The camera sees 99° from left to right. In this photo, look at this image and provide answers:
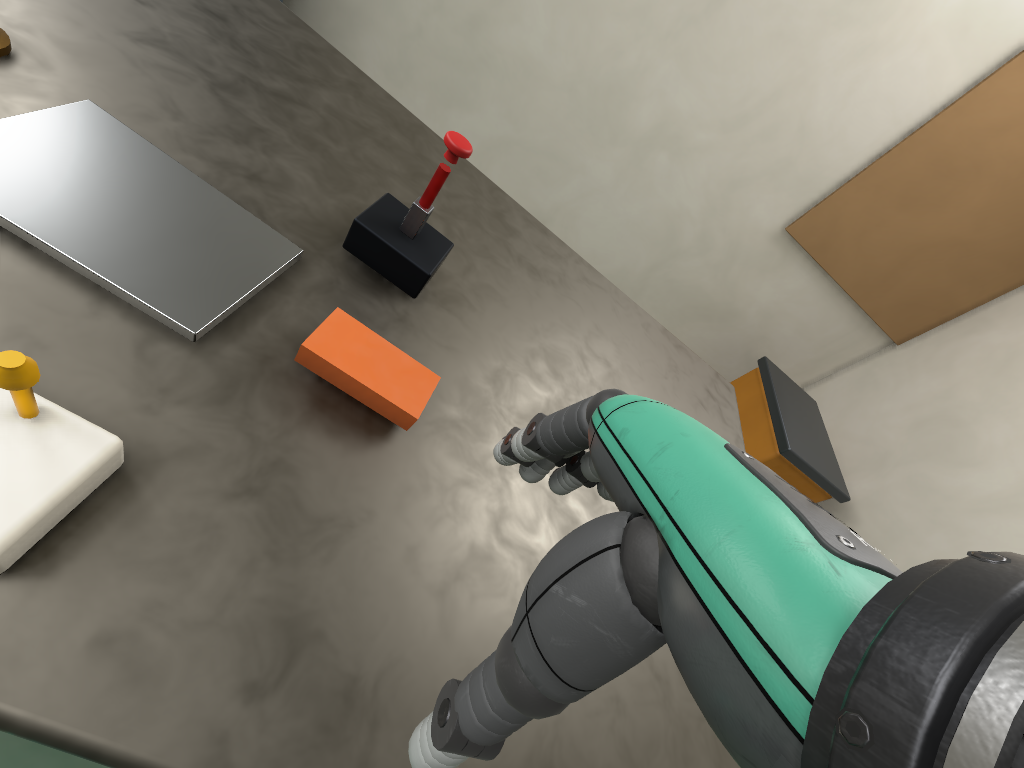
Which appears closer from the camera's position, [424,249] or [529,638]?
[529,638]

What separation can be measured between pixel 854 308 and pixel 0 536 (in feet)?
9.914

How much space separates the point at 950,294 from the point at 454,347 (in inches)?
107.54

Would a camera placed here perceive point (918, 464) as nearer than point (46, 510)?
No

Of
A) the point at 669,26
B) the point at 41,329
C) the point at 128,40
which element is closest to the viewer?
the point at 41,329

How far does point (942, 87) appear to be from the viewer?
1704 mm

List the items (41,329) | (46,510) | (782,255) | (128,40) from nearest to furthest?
(46,510)
(41,329)
(128,40)
(782,255)

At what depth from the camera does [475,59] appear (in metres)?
2.018

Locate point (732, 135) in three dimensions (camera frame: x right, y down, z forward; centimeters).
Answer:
(98.8, -111.3, 197.1)

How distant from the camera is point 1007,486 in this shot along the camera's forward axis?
5.530 ft

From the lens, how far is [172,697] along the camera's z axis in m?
0.303

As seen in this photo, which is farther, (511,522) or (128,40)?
(128,40)

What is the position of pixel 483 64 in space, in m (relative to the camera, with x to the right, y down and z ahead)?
(-0.131, -1.469, 2.024)

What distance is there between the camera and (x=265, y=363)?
46.0 cm

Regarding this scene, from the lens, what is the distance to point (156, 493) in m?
0.354

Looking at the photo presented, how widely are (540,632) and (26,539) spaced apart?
1.208 feet

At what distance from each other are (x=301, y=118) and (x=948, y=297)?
2889 mm

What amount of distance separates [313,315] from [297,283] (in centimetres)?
4.8

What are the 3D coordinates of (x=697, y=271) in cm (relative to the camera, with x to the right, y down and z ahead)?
(102.1, -61.9, 242.2)

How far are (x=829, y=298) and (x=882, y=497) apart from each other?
102.9cm

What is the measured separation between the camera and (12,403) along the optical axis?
0.975ft

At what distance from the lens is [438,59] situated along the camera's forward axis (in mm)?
2054

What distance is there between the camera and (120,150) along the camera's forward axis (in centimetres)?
47.1
